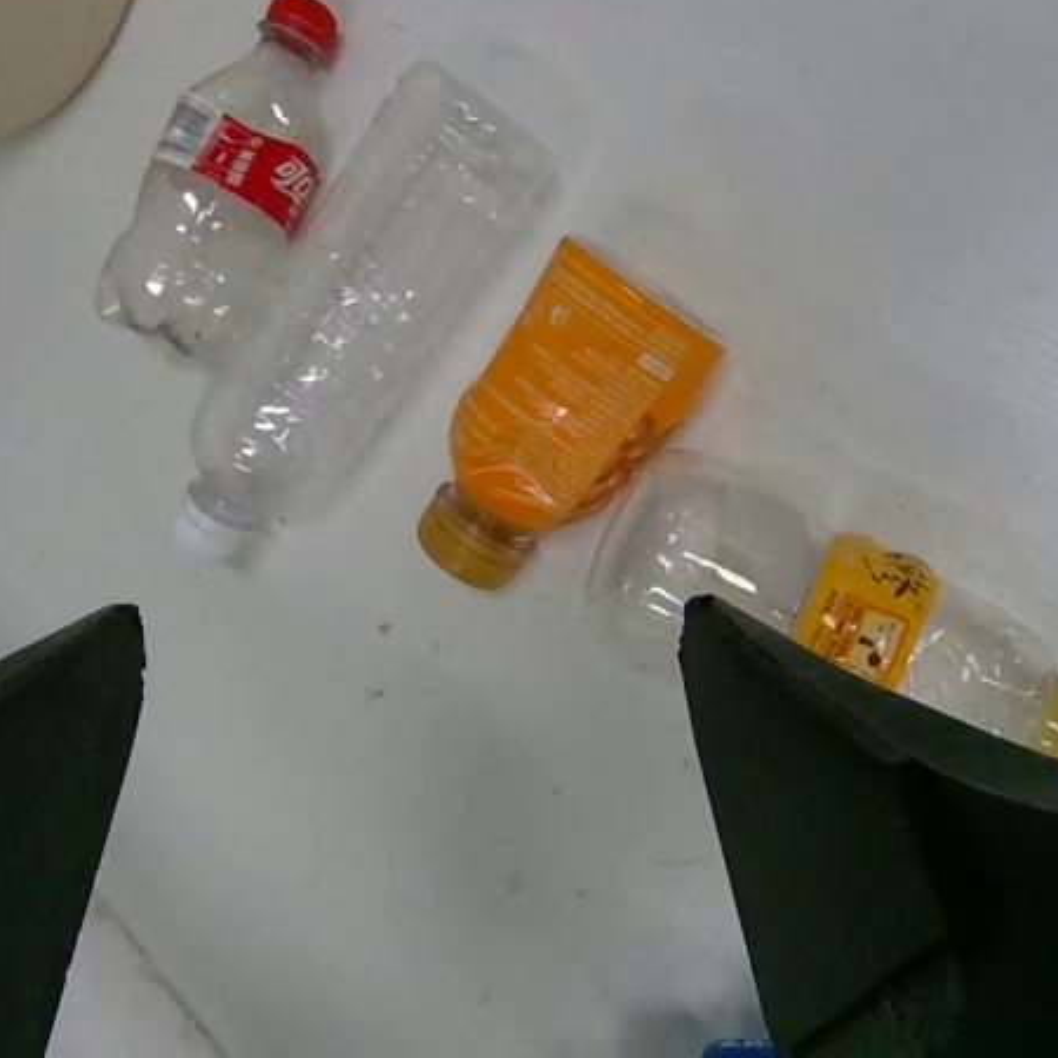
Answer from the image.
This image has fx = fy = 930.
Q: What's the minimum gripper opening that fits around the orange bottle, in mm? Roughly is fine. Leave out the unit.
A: 57
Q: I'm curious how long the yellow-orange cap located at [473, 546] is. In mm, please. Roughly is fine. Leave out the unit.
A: 39
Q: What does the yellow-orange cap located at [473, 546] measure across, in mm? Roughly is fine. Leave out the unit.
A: 24
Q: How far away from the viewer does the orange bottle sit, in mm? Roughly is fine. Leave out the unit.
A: 274
